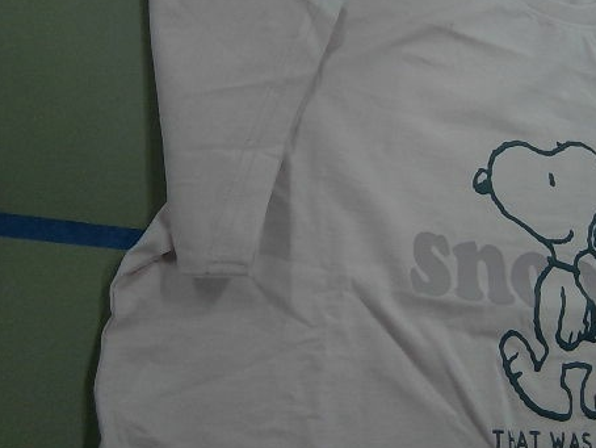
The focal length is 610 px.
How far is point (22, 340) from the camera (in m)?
0.25
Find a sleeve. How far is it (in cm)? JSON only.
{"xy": [242, 28], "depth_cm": 33.0}
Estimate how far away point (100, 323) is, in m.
0.26
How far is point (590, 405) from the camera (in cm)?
35.6
